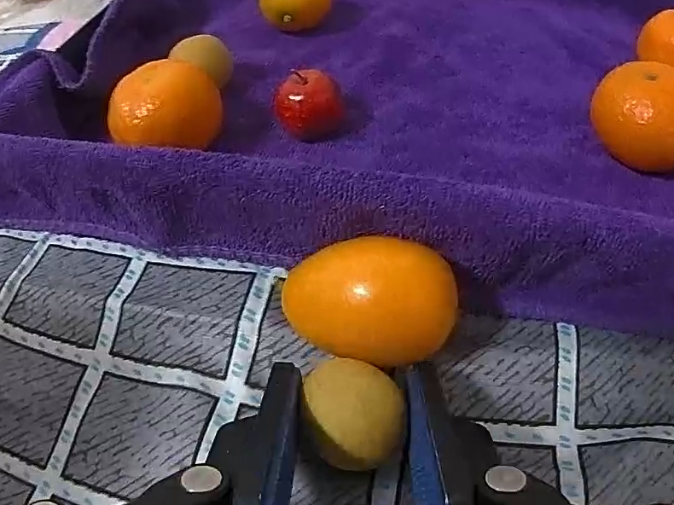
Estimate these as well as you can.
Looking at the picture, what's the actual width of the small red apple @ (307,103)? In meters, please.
roughly 0.023 m
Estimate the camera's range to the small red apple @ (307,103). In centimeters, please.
roughly 17.1 cm
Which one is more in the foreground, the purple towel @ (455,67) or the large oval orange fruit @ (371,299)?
the large oval orange fruit
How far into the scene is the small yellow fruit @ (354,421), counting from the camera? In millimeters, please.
roughly 103 mm
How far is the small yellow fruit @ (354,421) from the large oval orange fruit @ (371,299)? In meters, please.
roughly 0.026 m
